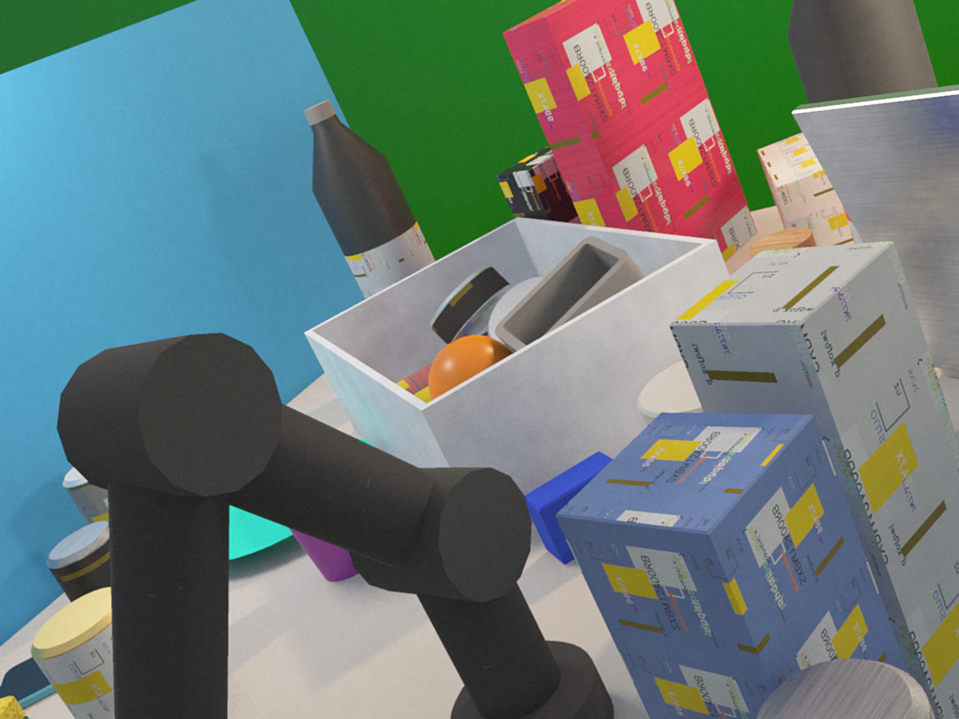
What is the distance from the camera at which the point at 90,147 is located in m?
1.182

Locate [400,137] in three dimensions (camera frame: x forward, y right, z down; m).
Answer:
(3.330, -0.239, -0.677)

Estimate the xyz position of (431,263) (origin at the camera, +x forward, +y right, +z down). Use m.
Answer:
(1.199, -0.053, -0.105)

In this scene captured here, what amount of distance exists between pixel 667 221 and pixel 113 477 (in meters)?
0.746

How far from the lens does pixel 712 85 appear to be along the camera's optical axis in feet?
9.889

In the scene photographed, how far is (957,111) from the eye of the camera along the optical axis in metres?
0.571

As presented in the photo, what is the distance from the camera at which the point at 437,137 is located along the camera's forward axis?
10.823ft

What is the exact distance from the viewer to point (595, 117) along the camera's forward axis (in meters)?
1.013

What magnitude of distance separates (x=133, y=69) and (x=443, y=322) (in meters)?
0.503

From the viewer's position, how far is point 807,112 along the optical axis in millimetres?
660

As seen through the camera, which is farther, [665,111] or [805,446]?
[665,111]

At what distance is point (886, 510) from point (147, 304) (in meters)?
0.954

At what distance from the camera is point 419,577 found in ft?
1.694

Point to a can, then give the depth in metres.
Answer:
(470, 305), 1.028 metres

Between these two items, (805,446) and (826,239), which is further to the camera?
(826,239)

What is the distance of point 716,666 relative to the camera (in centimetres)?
37.3

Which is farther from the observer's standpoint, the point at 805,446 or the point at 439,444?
the point at 439,444

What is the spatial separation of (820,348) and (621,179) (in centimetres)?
65.8
